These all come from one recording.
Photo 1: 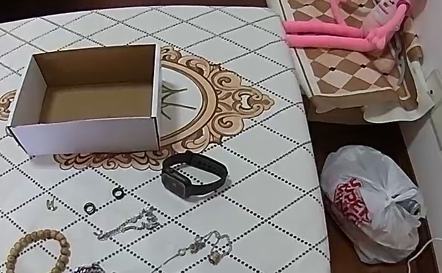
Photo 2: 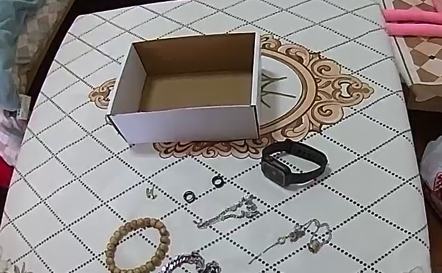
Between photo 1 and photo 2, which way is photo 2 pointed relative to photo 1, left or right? Left
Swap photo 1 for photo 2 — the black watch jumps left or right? Right
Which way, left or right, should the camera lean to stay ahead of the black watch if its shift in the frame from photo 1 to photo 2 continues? Right
